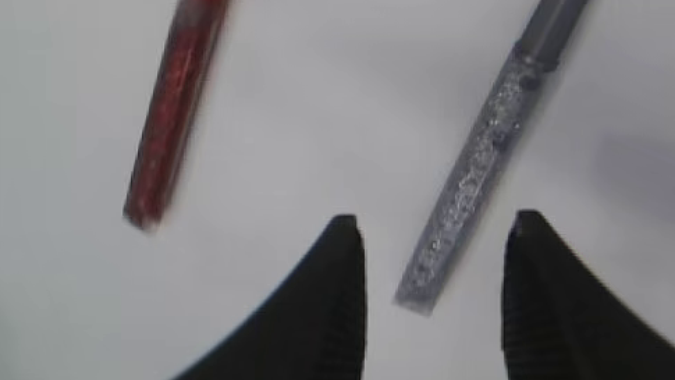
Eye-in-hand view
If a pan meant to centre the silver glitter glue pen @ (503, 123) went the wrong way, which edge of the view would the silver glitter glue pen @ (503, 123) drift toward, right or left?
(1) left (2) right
(2)
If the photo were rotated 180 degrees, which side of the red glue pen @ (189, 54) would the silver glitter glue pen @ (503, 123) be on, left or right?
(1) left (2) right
(1)
